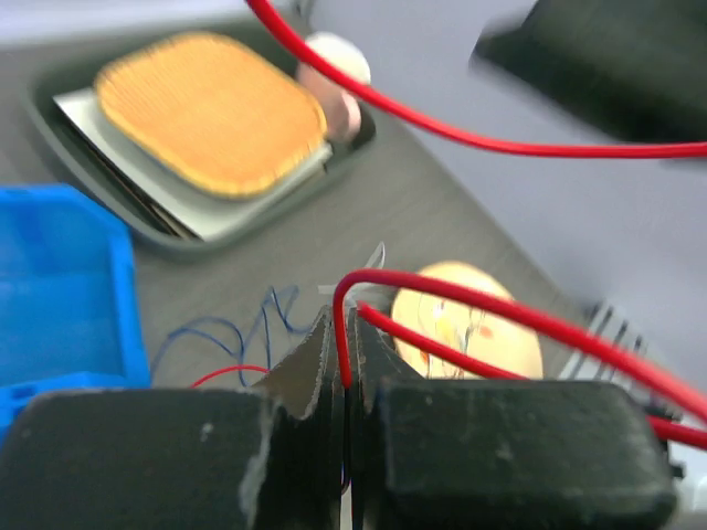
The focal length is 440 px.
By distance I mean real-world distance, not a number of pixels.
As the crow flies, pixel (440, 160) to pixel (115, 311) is 50.8 cm.
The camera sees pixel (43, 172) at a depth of 41.9 cm.
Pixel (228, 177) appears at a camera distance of 41.0 cm.
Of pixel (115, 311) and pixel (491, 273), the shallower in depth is pixel (115, 311).
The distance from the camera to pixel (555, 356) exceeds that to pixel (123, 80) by 14.5 cm.
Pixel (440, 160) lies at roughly 68.3 cm from the camera.
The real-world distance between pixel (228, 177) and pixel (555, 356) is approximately 46.2 cm.
